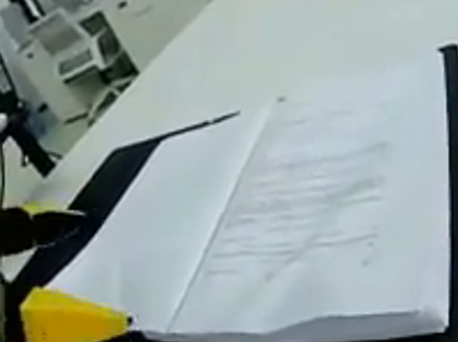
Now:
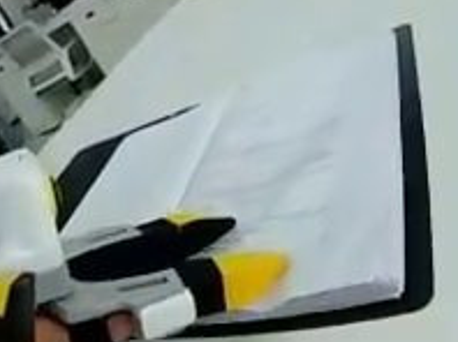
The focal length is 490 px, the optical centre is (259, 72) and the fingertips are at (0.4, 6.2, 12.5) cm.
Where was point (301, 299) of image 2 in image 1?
[343, 324]
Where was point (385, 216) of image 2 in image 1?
[430, 244]
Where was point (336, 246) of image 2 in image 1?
[379, 272]
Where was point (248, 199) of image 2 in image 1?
[290, 215]
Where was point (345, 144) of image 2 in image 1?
[392, 167]
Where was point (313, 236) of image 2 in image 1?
[355, 260]
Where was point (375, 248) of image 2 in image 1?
[419, 278]
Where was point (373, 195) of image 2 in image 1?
[419, 222]
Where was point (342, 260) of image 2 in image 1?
[385, 287]
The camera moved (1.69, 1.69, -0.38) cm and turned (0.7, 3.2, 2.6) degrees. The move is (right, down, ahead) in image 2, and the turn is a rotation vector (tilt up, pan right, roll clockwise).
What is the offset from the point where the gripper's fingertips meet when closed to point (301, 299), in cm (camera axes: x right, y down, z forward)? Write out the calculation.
Same point in image 1: (343, 324)
Lens distortion: too large to triangulate
Depth ≈ 24.3 cm
Right of the camera ≈ 2.3 cm
Down from the camera ≈ 12.2 cm
Offset = (right, down, depth) − fingertips = (2.3, 12.2, 24.3) − (0.4, 6.2, 12.5) = (1.9, 6.0, 11.8) cm
Would closing now pinch that exact spot? no
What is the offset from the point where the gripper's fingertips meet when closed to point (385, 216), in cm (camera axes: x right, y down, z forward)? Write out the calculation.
Same point in image 1: (430, 244)
Lens distortion: too large to triangulate
Depth ≈ 26.3 cm
Right of the camera ≈ 7.1 cm
Down from the camera ≈ 8.1 cm
Offset = (right, down, depth) − fingertips = (7.1, 8.1, 26.3) − (0.4, 6.2, 12.5) = (6.7, 1.9, 13.8) cm
Would closing now pinch that exact spot? no
